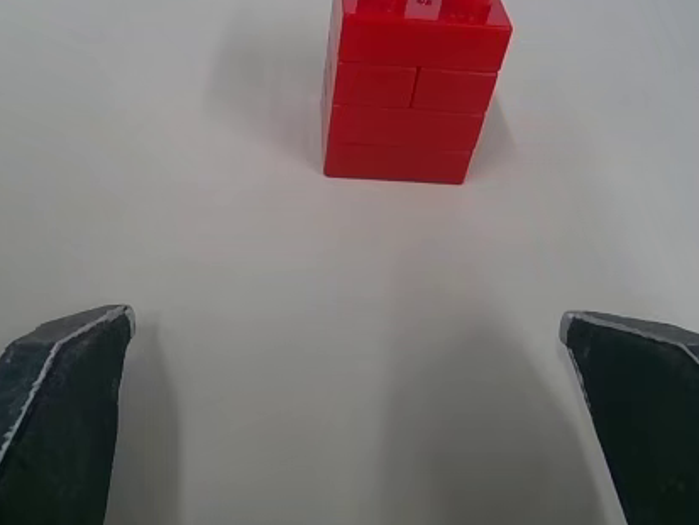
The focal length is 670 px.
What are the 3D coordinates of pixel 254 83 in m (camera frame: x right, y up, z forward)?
(-0.023, 0.044, 0.164)

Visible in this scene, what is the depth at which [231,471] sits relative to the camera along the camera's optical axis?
0.09m

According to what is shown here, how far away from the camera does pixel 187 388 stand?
0.331 feet

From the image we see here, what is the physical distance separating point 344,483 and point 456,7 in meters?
0.09

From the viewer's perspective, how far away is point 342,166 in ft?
0.47

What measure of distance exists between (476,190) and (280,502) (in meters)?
0.08

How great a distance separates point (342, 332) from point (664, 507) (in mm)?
53

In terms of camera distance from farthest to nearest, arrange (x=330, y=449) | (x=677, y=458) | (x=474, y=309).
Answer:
(x=474, y=309) → (x=330, y=449) → (x=677, y=458)

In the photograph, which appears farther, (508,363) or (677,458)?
(508,363)

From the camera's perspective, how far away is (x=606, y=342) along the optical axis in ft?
0.30

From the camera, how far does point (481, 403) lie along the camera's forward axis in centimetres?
10.6

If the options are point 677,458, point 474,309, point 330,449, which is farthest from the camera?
point 474,309

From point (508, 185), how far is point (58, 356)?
107 mm

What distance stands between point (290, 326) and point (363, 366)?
0.01 metres

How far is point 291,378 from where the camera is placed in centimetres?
10.5

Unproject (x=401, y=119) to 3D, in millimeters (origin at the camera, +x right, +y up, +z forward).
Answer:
(10, 29, 137)

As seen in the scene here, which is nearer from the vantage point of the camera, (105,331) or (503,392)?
(105,331)

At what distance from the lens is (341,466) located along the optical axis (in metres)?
0.10

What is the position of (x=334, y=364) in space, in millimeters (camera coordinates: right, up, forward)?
(-2, -16, 108)

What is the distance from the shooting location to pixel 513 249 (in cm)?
13.6

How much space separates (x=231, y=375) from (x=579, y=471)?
0.05 metres

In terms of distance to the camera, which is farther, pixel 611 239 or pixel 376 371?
pixel 611 239

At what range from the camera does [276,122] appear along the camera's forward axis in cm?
15.5
